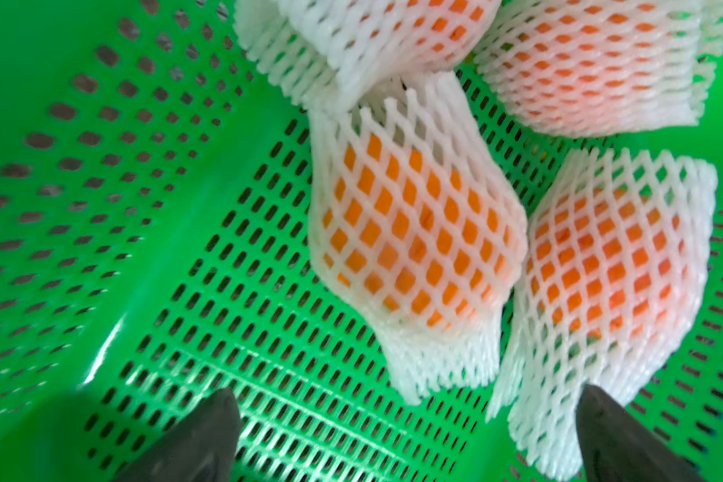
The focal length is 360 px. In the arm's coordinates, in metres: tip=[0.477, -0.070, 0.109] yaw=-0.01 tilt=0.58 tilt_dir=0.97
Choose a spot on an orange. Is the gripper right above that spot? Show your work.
Orange: at (404, 225)
Spot straight below the gripper: (345, 317)
Error right in the picture: about 0.007 m
Error up in the picture: about 0.045 m
Picture right, in the arm's axes = (cos(yaw), sin(yaw)) = (cos(-0.01), sin(-0.01)) = (1.000, -0.010)
Picture up, in the arm's axes = (-sin(yaw), cos(yaw)) = (0.010, 1.000)
Move = error right * picture right + error up * picture up = 0.007 * (1.000, -0.010) + 0.045 * (0.010, 1.000) = (0.007, 0.045) m
Goal = tip + move = (0.477, -0.070) + (0.007, 0.045) = (0.484, -0.025) m
Distance to move = sqrt(0.007^2 + 0.045^2) = 0.046 m
Lined up (within 0.02 m)? 0.046 >= 0.02, so no
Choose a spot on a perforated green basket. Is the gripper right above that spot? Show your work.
Perforated green basket: at (109, 284)
Spot straight below the gripper: (345, 317)
Error right in the picture: about -0.090 m
Error up in the picture: about 0.024 m
Picture right, in the arm's axes = (cos(yaw), sin(yaw)) = (cos(-0.01), sin(-0.01)) = (1.000, -0.010)
Picture up, in the arm's axes = (-sin(yaw), cos(yaw)) = (0.010, 1.000)
Move = error right * picture right + error up * picture up = -0.090 * (1.000, -0.010) + 0.024 * (0.010, 1.000) = (-0.090, 0.025) m
Goal = tip + move = (0.477, -0.070) + (-0.090, 0.025) = (0.387, -0.045) m
Distance to move = sqrt((-0.090)^2 + 0.025^2) = 0.093 m
Lined up (within 0.02 m)? 0.093 >= 0.02, so no
